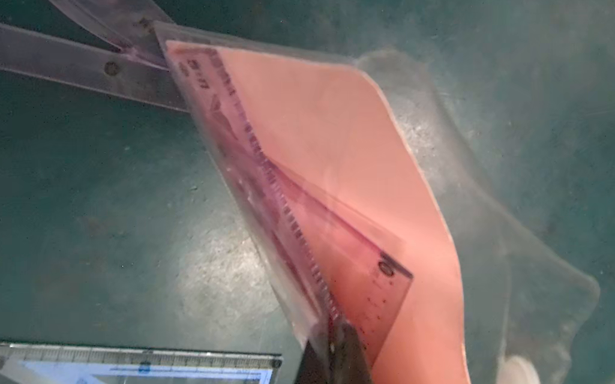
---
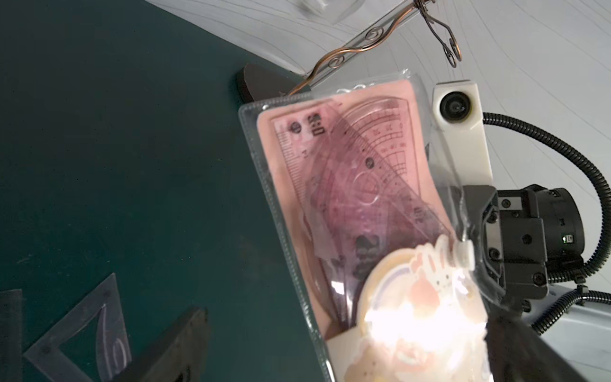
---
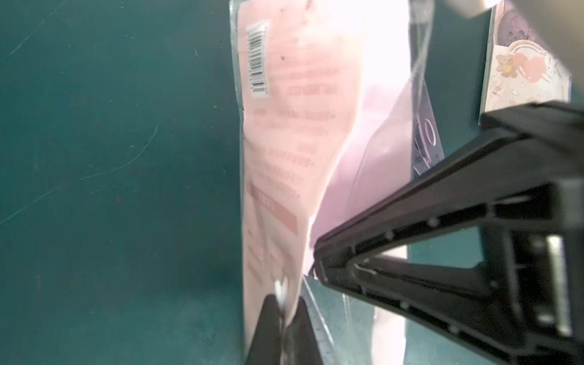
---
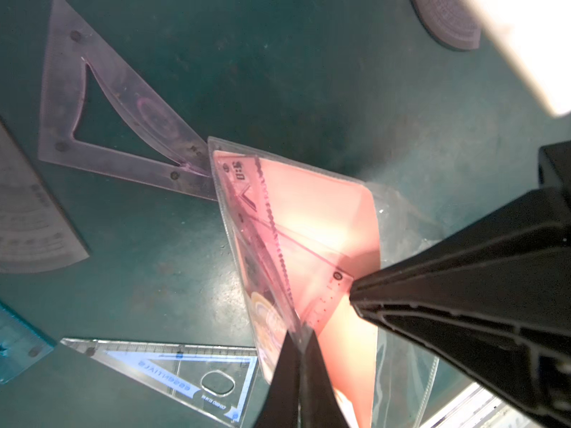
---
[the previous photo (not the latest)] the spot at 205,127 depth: 201 millimetres
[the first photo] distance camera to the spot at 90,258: 148 millimetres
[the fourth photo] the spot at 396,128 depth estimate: 151 millimetres
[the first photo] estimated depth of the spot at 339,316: 96 millimetres
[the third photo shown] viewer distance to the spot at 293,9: 82 millimetres
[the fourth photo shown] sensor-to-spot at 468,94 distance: 156 millimetres
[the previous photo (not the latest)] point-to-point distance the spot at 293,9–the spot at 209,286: 156 millimetres
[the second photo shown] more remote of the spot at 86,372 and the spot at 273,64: The spot at 273,64
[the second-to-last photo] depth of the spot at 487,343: 90 millimetres
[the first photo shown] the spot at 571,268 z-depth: 211 millimetres
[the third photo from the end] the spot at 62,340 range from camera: 253 millimetres
